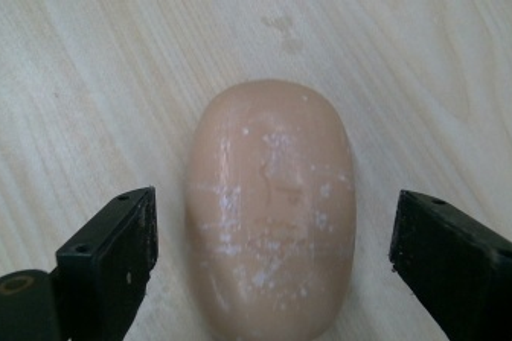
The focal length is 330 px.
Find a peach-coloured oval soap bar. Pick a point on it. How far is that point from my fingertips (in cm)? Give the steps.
Where the fingertips would meet: at (267, 207), depth ≈ 11.2 cm
Peach-coloured oval soap bar: at (270, 188), depth ≈ 10.3 cm
Ahead = object depth - fingertip depth = 10.3 - 11.2 = -0.9 cm
Right of the fingertips ≈ 0.0 cm
Down from the fingertips ≈ -0.7 cm
Straight-line distance = √(ahead² + right² + down²) = √((-0.9)² + 0.0² + (-0.7)²) = 1.1 cm
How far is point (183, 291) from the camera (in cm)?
12.7
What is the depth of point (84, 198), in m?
0.126
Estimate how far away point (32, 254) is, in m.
0.124
